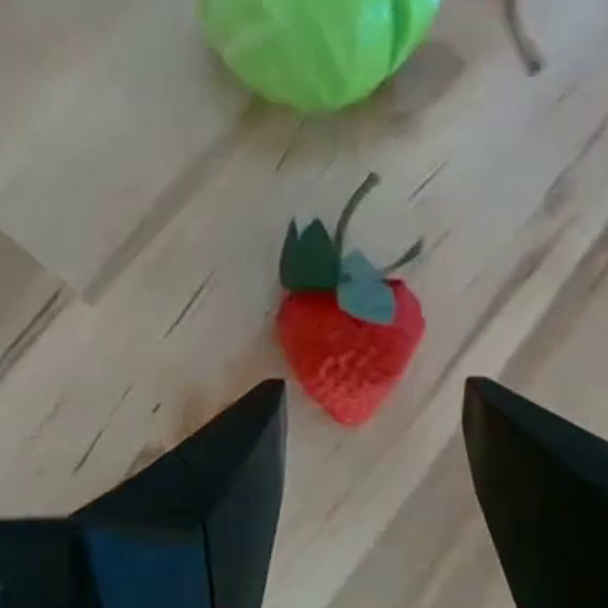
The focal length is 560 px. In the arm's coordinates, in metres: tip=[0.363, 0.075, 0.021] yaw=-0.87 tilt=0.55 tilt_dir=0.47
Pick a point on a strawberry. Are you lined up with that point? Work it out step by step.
Strawberry: pixel (351, 339)
Spot straight below the gripper: (359, 402)
Gap right in the image ~ -0.003 m
Gap up in the image ~ 0.013 m
Image right, in the arm's axes = (cos(yaw), sin(yaw)) = (cos(-0.87), sin(-0.87)) = (0.645, -0.764)
Image up, in the arm's axes = (-sin(yaw), cos(yaw)) = (0.764, 0.645)
Move = gap right * image right + gap up * image up = -0.003 * (0.645, -0.764) + 0.013 * (0.764, 0.645) = (0.008, 0.011) m
New position = tip + move = (0.363, 0.075) + (0.008, 0.011) = (0.371, 0.086) m
Distance to move = sqrt(0.008**2 + 0.011**2) = 0.014 m
Lined up (within 0.02 m)? 0.014 < 0.02, so yes
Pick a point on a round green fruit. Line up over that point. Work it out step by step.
Round green fruit: pixel (315, 33)
Spot straight below the gripper: (359, 402)
Gap right in the image ~ -0.014 m
Gap up in the image ~ 0.073 m
Image right, in the arm's axes = (cos(yaw), sin(yaw)) = (cos(-0.87), sin(-0.87)) = (0.645, -0.764)
Image up, in the arm's axes = (-sin(yaw), cos(yaw)) = (0.764, 0.645)
Move = gap right * image right + gap up * image up = -0.014 * (0.645, -0.764) + 0.073 * (0.764, 0.645) = (0.047, 0.058) m
New position = tip + move = (0.363, 0.075) + (0.047, 0.058) = (0.410, 0.133) m
Distance to move = sqrt(0.047**2 + 0.058**2) = 0.075 m
Lined up before the move (within 0.02 m)? 0.075 >= 0.02, so no
